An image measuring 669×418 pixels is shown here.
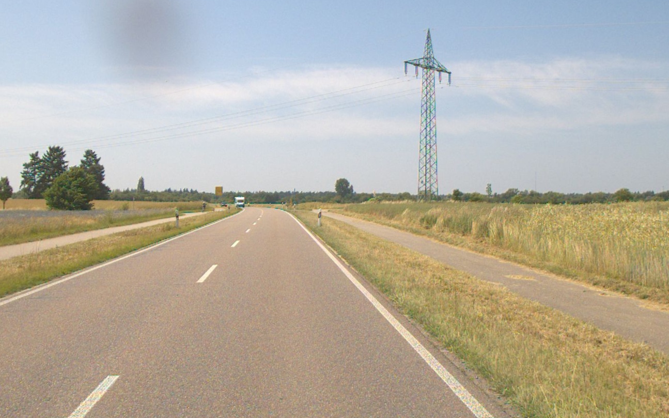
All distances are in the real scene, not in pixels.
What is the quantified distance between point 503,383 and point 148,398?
116 inches

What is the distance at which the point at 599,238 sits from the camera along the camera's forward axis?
21.7 meters

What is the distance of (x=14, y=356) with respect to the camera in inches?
320

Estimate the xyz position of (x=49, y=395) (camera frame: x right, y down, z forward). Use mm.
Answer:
(-2238, 1401, 6495)

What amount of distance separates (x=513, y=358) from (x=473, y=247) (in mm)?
23278

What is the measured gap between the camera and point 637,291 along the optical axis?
17.2m

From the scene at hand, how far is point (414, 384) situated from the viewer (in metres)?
7.13

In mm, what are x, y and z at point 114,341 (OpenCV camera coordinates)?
(-2419, 1388, 9112)

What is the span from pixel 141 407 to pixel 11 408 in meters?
0.94

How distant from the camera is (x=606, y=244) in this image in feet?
69.9

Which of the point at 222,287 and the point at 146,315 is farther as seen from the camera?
the point at 222,287

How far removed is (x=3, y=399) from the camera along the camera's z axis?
6.33 metres

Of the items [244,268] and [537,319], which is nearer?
[537,319]

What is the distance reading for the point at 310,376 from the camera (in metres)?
7.33

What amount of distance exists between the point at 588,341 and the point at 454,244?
911 inches

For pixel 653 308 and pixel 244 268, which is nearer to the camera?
pixel 653 308

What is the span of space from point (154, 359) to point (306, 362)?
4.87 feet

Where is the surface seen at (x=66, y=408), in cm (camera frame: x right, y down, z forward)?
(-198, 141, 611)

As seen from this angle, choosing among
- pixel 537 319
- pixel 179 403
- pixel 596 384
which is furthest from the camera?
pixel 537 319

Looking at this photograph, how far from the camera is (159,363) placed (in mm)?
7782

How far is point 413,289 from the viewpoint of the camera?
13791 millimetres

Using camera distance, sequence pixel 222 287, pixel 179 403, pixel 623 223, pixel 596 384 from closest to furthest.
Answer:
1. pixel 179 403
2. pixel 596 384
3. pixel 222 287
4. pixel 623 223

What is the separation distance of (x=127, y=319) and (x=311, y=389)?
4.70 m
